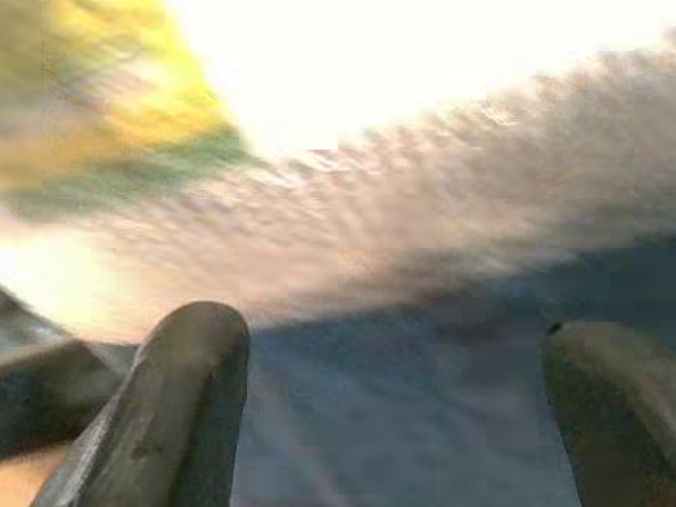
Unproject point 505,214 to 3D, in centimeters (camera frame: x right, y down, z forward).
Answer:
(4.0, -0.9, 15.2)

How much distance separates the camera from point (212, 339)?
8.0 cm

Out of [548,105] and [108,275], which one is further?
[108,275]

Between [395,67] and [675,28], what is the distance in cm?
5.1

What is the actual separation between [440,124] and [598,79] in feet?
0.104

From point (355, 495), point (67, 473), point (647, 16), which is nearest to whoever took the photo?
point (67, 473)

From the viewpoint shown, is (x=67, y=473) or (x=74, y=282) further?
(x=74, y=282)

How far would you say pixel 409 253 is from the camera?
165 millimetres

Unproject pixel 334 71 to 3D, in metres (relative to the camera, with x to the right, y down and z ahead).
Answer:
(-0.001, -0.037, 0.127)

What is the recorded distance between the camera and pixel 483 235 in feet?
0.517

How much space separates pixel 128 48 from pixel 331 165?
49 millimetres

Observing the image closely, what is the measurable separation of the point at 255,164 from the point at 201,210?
2.3 cm

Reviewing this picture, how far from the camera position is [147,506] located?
59 mm

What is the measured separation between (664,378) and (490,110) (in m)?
0.073

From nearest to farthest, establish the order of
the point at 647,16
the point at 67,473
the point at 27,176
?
the point at 67,473, the point at 647,16, the point at 27,176

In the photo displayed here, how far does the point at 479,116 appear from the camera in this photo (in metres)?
0.132

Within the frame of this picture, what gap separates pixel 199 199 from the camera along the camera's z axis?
0.157m

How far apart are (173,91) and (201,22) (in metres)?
0.017

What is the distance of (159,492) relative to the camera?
0.197 ft

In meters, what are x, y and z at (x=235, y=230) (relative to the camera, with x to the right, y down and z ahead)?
(-0.027, -0.006, 0.165)

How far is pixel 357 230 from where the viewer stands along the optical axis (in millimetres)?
162

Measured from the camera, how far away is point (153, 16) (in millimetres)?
122

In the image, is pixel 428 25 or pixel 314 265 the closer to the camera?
pixel 428 25
